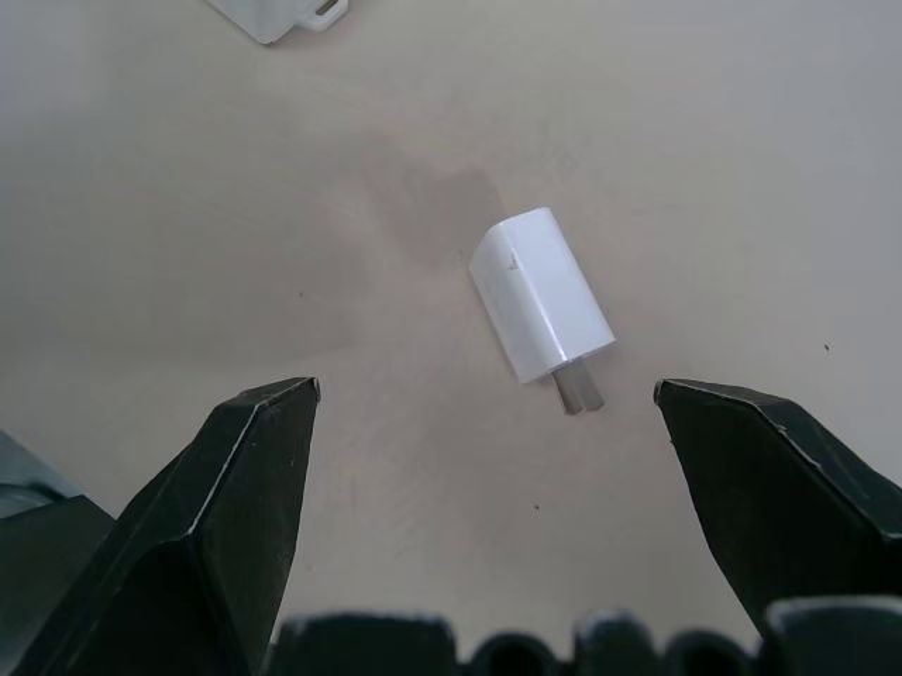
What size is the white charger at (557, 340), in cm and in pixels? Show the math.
Real span ≈ 6.4 cm
Edges: (499, 223), (592, 411)
Apparent span = √((592 − 499)² + (411 − 223)²) = 210 px
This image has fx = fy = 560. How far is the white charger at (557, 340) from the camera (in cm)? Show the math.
Distance from the camera = focal length × real span ÷ apparent span = 560 × 6.4 ÷ 210 = 17.1 cm
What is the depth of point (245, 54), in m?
0.202
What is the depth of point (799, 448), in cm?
6.7
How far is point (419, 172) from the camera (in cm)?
20.4
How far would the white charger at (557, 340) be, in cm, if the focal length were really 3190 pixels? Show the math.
Distance from the camera = focal length × real span ÷ apparent span = 3190 × 6.4 ÷ 210 = 97.2 cm
